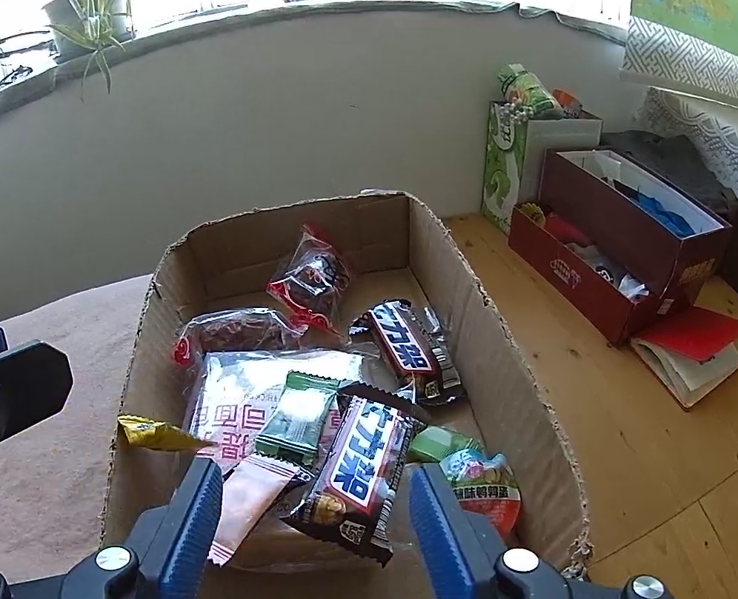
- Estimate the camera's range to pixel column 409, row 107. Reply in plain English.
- Roughly 758 mm.
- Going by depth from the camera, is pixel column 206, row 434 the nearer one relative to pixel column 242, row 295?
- Yes.
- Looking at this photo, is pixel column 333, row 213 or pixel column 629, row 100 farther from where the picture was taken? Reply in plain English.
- That's pixel column 629, row 100.
